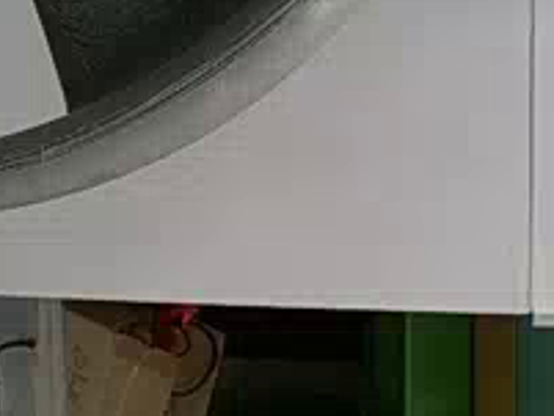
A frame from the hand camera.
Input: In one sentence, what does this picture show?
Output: It shows a blurry close view of a smooth, pale surface with part of a dark, round-edged object at the top left and brown and green items below its edge.
Input: Is the white panel @ (321, 208) set back farther from the camera than the spot at pixel (50, 392)? Reply YES or NO.
Output: NO
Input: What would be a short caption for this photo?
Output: Pale surface with a dark curved rim above
Input: Is the spot at pixel (20, 106) in front of the spot at pixel (84, 20), as seen from the camera? Reply YES or NO.
Output: NO
Input: Tell me how far into the scene the spot at pixel (494, 309) sits, measured from the camera. Answer in centimetres.
Output: 42.9
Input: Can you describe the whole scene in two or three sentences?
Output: A plain, pale grey or white surface fills most of the view, with part of a dark, curved, rimmed object at the upper left. Below the surface's edge there is a brown, cardboard-like item with a bit of red and a dark curved loop near it. Dark and green areas lie toward the lower right.
